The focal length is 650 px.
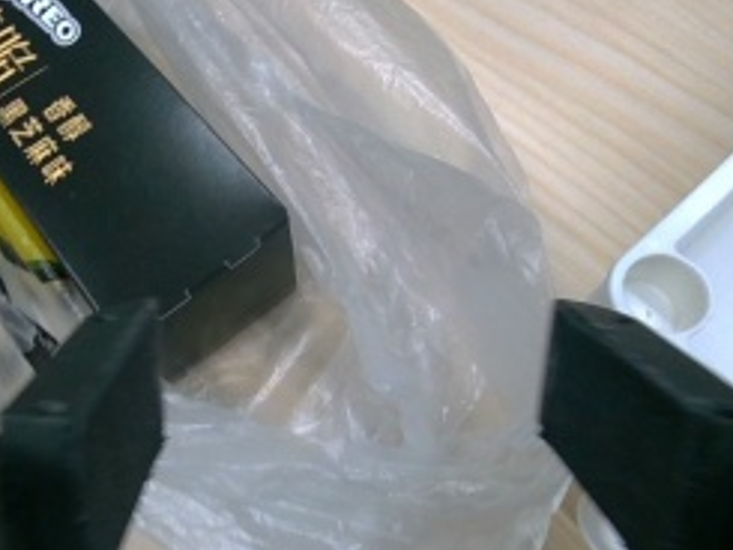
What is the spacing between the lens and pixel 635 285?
130mm

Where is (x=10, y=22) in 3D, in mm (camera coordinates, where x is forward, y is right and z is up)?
(185, -105, 75)

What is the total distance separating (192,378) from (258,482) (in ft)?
0.127

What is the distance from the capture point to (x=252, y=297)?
0.611ft

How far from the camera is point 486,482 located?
18.4 cm

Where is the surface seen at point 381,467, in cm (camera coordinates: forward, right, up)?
(18.5, 0.4, -5.5)

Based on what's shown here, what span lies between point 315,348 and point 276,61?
11.3 centimetres

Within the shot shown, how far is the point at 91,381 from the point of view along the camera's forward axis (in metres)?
0.070

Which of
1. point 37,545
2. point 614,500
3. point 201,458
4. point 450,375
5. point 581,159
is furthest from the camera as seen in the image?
point 581,159

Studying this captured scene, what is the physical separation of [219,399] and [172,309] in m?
0.046

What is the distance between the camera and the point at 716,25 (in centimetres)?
26.0

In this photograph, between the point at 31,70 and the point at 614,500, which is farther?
the point at 31,70

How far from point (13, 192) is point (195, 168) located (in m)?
0.049

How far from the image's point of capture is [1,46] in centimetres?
18.2

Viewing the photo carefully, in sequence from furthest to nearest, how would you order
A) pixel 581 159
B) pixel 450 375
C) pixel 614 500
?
pixel 581 159 → pixel 450 375 → pixel 614 500

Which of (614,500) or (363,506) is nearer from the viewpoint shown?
(614,500)

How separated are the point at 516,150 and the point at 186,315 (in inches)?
5.21

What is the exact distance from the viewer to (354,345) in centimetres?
20.3

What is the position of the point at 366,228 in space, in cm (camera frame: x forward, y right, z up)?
(21.9, -0.1, 1.5)

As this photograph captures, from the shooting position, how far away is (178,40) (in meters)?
0.234

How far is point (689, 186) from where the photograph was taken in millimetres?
232

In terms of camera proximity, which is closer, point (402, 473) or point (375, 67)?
point (402, 473)

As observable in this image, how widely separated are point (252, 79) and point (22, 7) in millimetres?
80
